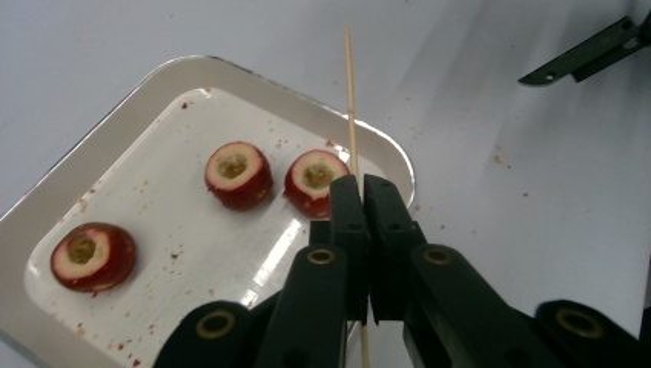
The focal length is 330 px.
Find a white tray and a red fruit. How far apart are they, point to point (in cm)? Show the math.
White tray: at (215, 252), depth ≈ 15.2 cm
Red fruit: at (94, 255), depth ≈ 13.3 cm
Gap across the image ≈ 4.3 cm
Depth gap = 15.2 − 13.3 = 1.9 cm
Total distance = √(gap across the image² + depth gap²) = √(4.3² + 1.9²) = 4.7 cm
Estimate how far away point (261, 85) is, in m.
0.177
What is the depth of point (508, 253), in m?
0.158
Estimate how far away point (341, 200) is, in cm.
8.9
